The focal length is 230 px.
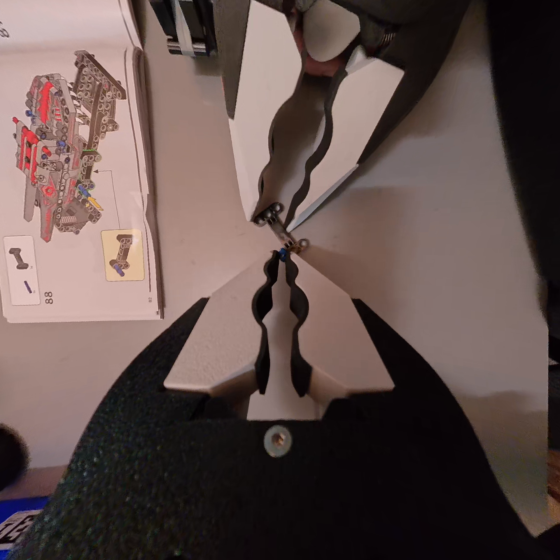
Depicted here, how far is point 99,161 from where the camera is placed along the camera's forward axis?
6.68 inches

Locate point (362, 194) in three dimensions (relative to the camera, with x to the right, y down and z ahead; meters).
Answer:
(0.060, -0.063, 0.172)

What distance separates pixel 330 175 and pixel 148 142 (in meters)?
0.138

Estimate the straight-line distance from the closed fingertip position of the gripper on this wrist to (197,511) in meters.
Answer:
0.125

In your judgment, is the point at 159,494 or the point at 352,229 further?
the point at 352,229

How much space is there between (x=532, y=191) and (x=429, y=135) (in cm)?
7.9

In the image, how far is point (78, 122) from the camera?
0.165m

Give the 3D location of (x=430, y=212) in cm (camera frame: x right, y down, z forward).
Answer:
(11.0, -4.9, 17.2)

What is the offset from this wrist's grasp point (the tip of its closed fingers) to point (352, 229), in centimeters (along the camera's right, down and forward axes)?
(5.4, -2.3, 2.2)

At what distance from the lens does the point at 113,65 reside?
6.25 inches

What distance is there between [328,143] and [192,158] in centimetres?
10.5

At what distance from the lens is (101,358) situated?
0.623ft

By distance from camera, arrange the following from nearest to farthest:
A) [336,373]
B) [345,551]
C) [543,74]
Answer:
[345,551]
[336,373]
[543,74]

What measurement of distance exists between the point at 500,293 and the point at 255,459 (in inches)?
8.36

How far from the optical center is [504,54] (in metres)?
0.156

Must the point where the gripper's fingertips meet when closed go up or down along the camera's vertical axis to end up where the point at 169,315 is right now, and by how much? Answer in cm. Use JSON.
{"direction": "down", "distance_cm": 4.3}

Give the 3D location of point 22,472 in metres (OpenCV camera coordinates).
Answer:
(-0.220, 0.164, 0.201)

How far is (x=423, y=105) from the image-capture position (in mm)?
166

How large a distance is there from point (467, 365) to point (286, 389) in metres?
0.140

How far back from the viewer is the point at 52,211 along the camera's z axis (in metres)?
0.178

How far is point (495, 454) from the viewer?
0.603 ft

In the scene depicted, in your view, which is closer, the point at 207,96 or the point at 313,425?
the point at 313,425

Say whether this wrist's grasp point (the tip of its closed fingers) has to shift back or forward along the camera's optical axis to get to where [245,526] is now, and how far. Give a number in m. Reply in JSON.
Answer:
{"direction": "back", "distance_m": 0.113}

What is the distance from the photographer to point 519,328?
17.6 cm

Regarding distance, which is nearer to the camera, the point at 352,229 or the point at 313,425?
the point at 313,425

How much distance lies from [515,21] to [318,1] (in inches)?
5.85

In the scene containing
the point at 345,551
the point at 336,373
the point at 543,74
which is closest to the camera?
the point at 345,551
